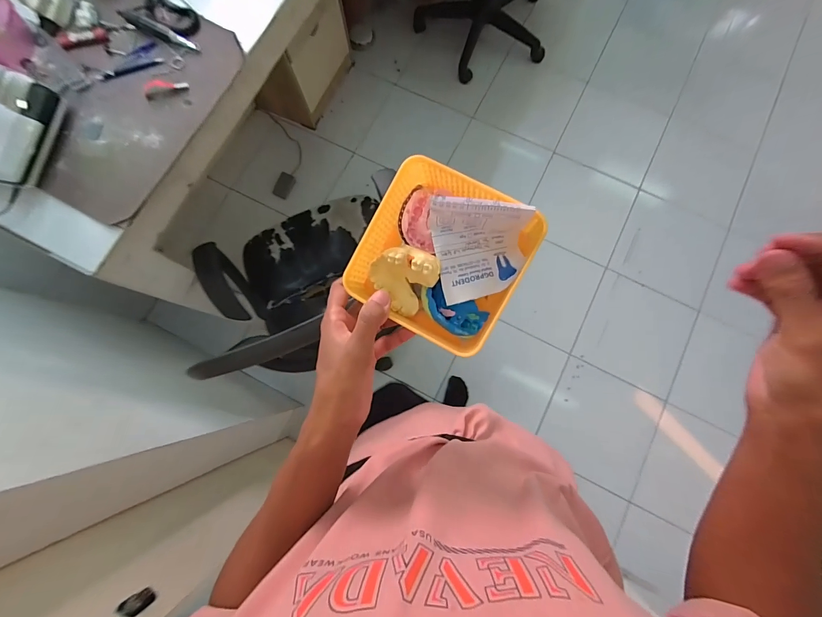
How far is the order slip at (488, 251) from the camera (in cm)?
28.8
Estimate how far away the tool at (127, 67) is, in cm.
71.9
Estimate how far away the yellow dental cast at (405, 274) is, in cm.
30.5
